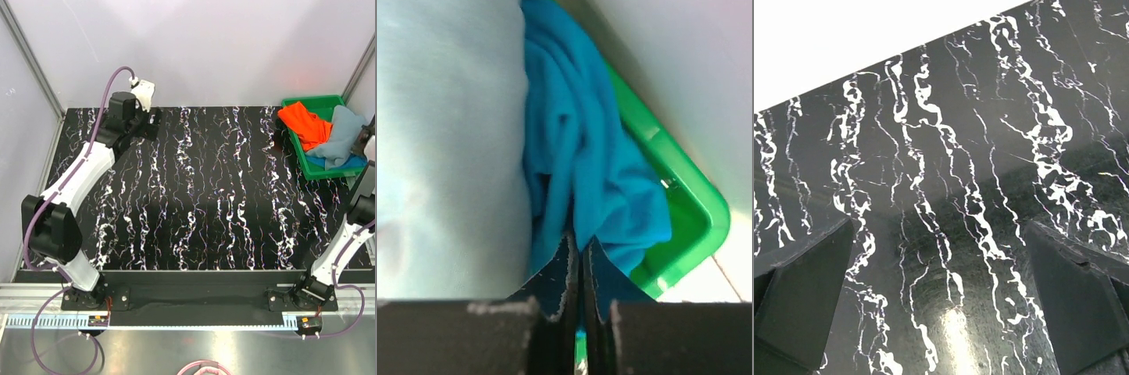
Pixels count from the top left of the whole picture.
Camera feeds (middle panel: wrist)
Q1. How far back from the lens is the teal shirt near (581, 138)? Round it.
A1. 14 cm

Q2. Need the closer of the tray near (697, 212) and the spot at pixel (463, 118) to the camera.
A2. The spot at pixel (463, 118)

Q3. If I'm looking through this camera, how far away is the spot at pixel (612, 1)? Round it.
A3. 13 cm

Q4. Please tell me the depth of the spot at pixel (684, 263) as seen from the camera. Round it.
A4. 17 cm

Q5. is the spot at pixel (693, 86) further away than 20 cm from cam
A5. No

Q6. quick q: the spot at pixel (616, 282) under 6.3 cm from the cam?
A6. No

